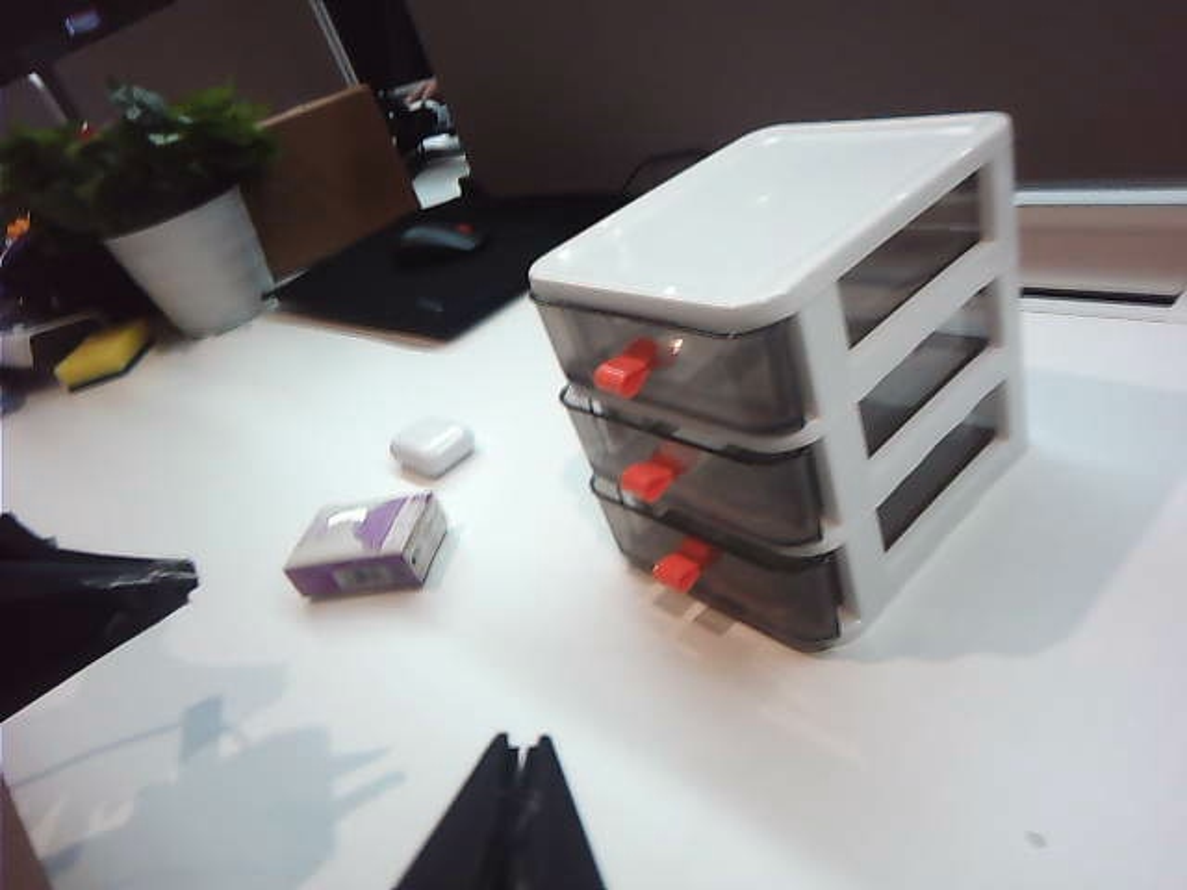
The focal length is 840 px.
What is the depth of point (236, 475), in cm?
63.6
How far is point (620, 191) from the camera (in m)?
0.861
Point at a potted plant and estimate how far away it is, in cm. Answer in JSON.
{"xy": [175, 203], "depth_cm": 91.4}
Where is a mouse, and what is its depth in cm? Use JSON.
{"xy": [436, 234], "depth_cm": 85.7}
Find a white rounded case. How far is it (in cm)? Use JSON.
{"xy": [433, 445], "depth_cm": 54.4}
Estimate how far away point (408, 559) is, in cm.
44.4
